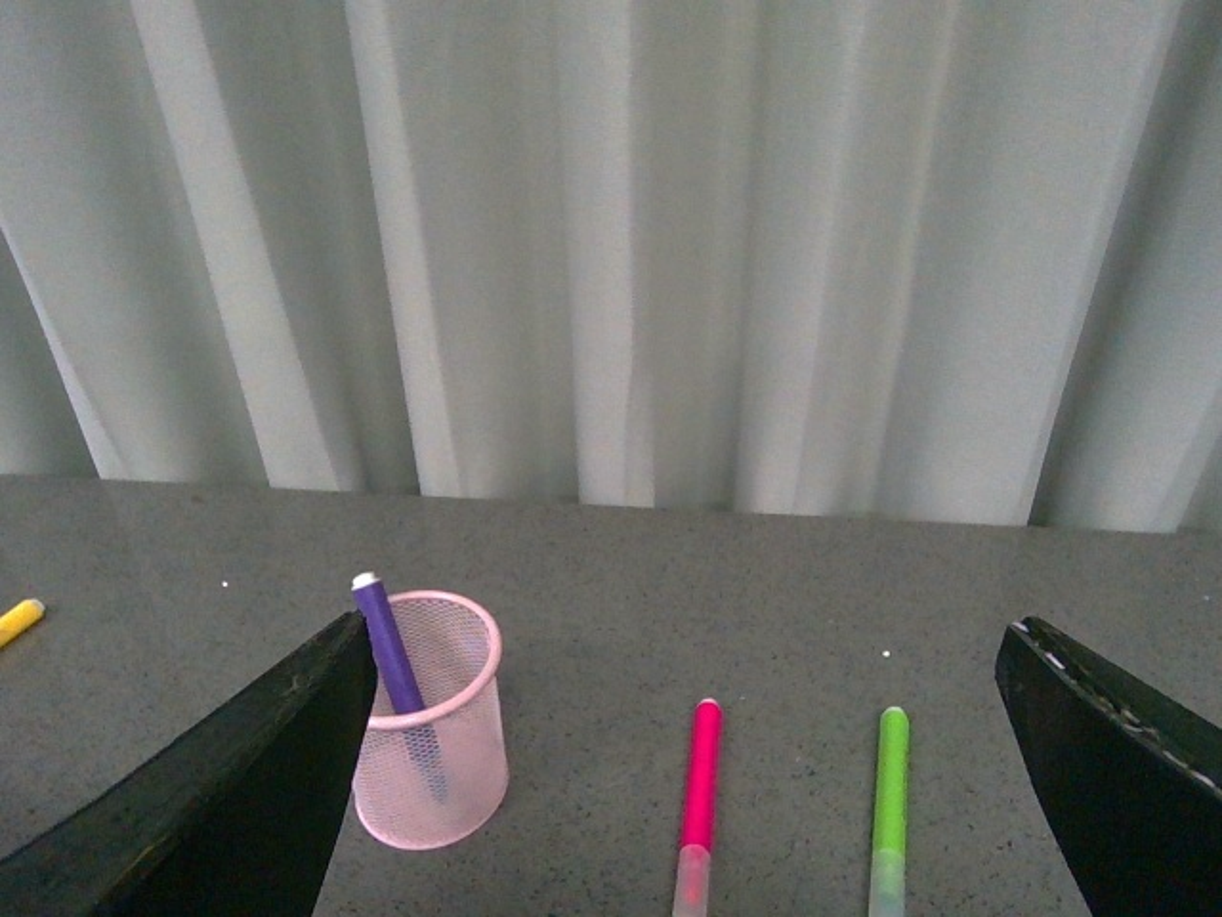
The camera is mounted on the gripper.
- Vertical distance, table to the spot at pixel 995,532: 0.000 m
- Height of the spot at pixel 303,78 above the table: 0.329 m
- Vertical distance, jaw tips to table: 0.285 m
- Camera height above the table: 0.354 m
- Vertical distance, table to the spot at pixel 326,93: 0.319 m
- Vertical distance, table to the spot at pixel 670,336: 0.145 m
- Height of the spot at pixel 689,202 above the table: 0.244 m
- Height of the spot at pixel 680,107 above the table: 0.309 m
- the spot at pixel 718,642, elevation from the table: 0.000 m
